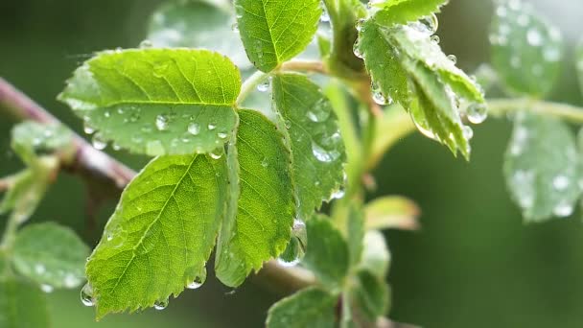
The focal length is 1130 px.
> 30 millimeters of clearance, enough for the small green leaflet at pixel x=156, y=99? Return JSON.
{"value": true}
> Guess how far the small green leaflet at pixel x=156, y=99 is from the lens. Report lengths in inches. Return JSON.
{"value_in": 6.3}
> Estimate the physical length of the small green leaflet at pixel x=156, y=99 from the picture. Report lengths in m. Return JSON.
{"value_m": 0.024}
